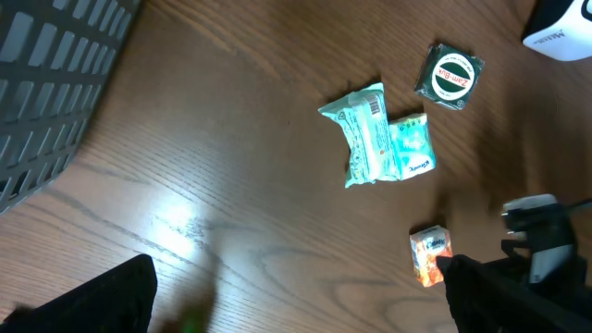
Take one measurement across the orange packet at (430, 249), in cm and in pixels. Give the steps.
Real span ≈ 7.6 cm
Edge pixels: (428, 229), (436, 283)
Span in the image = sqrt((436 - 428)^2 + (283 - 229)^2) = 55 px
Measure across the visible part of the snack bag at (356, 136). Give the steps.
Real span ≈ 10.7 cm
Edge pixels: (350, 94), (364, 182)
Span in the image = sqrt((364 - 350)^2 + (182 - 94)^2) = 89 px
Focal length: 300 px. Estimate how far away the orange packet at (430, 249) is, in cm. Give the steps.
Distance = focal length * real span / span in the image = 300 * 7.6 / 55 = 41.5 cm
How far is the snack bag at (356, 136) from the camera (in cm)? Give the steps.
Distance = focal length * real span / span in the image = 300 * 10.7 / 89 = 36.1 cm
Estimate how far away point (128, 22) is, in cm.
30.6
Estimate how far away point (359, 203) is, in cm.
40.8
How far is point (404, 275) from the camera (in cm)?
44.4
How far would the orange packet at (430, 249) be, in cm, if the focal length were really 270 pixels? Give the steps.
Distance = focal length * real span / span in the image = 270 * 7.6 / 55 = 37.3 cm
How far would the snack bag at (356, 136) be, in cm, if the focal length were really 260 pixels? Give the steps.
Distance = focal length * real span / span in the image = 260 * 10.7 / 89 = 31.3 cm
